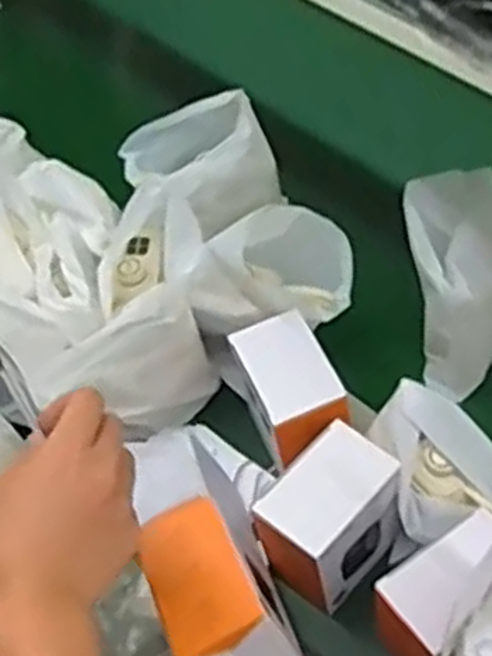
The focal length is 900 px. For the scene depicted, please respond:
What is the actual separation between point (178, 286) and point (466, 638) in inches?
16.44

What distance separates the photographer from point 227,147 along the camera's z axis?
33.54 inches

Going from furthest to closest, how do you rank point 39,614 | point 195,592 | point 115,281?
point 115,281
point 195,592
point 39,614

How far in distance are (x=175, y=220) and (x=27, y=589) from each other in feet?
1.29

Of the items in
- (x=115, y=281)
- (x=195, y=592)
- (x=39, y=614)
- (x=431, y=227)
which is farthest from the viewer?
(x=115, y=281)

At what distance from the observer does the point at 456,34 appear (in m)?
1.07

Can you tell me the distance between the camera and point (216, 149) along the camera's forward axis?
85.4 cm

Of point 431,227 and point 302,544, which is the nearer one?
point 302,544

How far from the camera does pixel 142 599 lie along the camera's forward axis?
2.299ft

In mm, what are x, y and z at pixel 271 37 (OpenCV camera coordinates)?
(36, -369, 1233)

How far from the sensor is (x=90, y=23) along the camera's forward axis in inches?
52.08

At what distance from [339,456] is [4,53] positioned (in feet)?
2.98

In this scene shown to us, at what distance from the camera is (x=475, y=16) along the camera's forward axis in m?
1.07

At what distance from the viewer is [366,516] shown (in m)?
0.63

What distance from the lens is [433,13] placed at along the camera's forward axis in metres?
1.10

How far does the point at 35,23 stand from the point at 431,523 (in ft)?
3.18

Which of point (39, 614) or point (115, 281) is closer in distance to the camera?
point (39, 614)

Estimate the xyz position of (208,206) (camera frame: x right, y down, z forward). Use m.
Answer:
(-0.033, -0.108, 0.857)

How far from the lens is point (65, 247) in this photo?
2.601 ft

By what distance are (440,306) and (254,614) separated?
1.027ft

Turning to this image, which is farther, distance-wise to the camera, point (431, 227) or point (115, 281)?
point (115, 281)

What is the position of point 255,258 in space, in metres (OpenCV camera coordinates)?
(0.009, -0.056, 0.769)

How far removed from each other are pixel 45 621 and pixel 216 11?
1.00m
